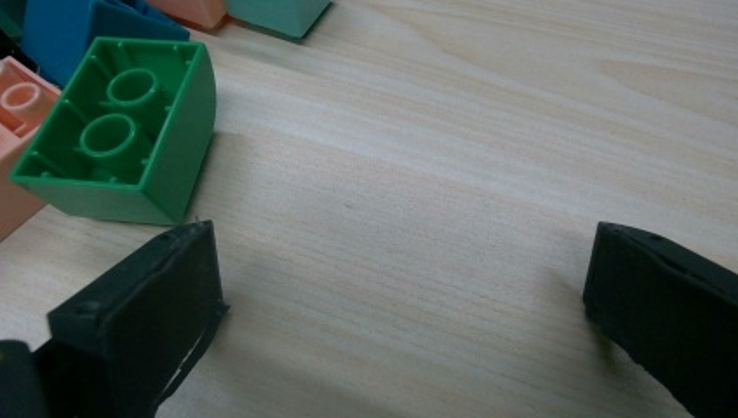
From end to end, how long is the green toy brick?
about 52 millimetres
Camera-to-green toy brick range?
about 92 millimetres
